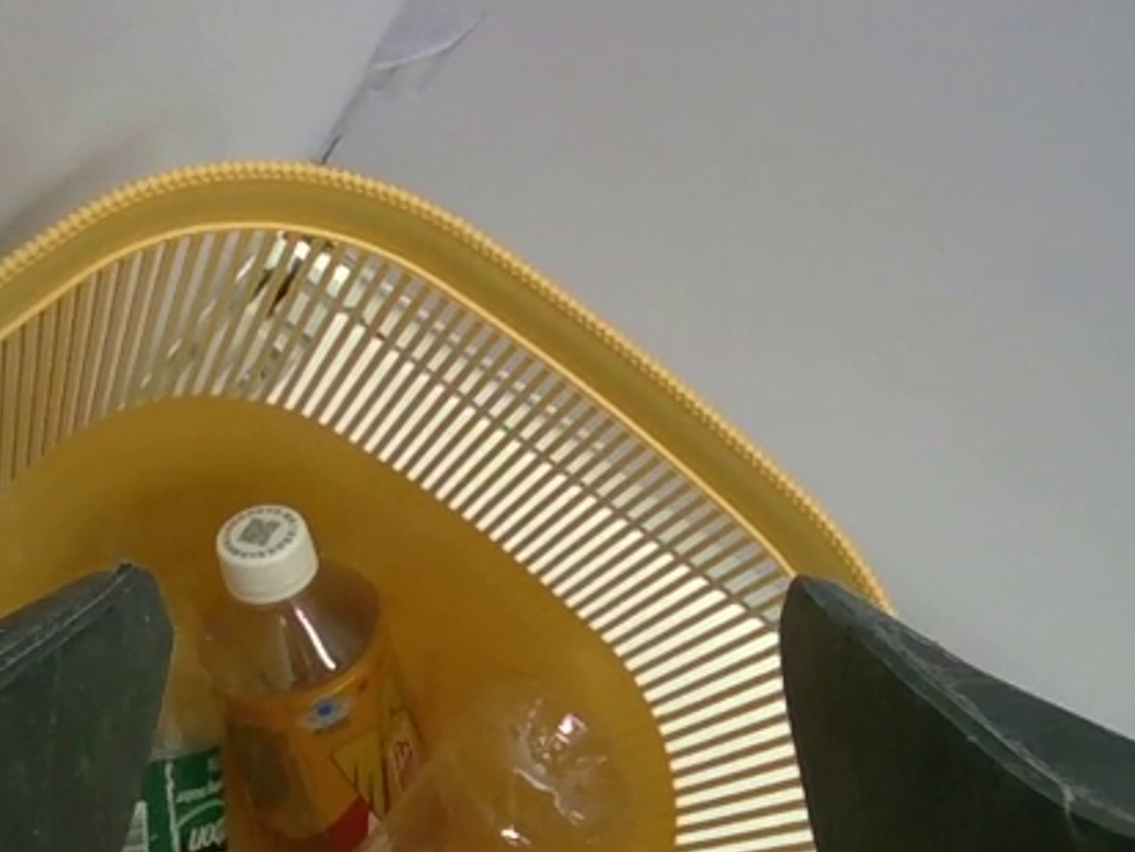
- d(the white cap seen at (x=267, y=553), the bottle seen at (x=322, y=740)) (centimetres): 7.0
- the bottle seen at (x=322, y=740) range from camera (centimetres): 40.5
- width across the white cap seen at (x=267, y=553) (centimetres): 3.0
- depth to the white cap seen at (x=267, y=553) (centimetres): 38.3
